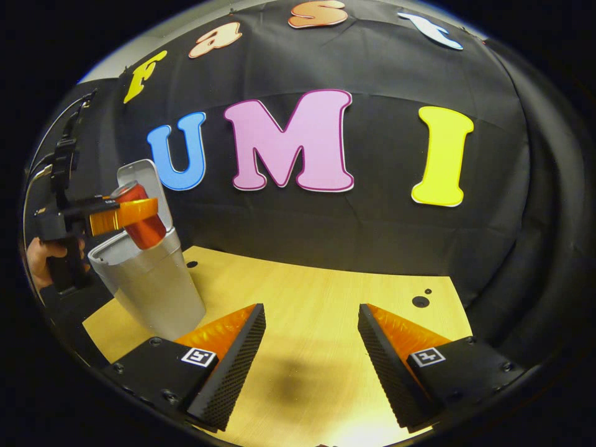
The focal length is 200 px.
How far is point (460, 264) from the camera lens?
1.566 ft

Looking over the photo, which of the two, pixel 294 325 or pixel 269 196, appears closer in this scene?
pixel 294 325

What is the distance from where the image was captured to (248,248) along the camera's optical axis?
0.730 meters

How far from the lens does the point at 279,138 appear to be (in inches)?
18.19

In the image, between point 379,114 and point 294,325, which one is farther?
point 294,325

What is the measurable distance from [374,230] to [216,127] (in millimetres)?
576

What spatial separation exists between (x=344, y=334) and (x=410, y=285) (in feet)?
0.955

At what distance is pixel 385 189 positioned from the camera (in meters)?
0.454

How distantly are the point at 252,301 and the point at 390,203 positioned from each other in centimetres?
48.9

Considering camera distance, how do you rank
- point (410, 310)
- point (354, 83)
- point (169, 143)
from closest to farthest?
point (354, 83) → point (410, 310) → point (169, 143)

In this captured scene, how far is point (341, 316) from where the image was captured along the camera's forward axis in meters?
0.453

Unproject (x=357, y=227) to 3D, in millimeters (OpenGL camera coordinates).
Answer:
(167, -12, -540)

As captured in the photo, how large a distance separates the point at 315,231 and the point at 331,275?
18.2 cm

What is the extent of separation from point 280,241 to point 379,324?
563 mm

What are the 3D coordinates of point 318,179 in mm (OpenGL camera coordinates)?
(52, 127, -494)

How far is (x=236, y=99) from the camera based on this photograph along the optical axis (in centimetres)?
43.3

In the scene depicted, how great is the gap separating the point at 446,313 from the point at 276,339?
0.468 m

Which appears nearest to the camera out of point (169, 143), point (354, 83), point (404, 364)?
point (404, 364)

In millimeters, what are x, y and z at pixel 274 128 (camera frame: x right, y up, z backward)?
(-64, 275, -452)

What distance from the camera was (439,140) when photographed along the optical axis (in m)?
0.341

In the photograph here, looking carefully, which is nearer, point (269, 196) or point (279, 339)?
point (279, 339)

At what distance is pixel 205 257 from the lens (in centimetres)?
75.8

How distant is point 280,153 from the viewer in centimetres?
48.4
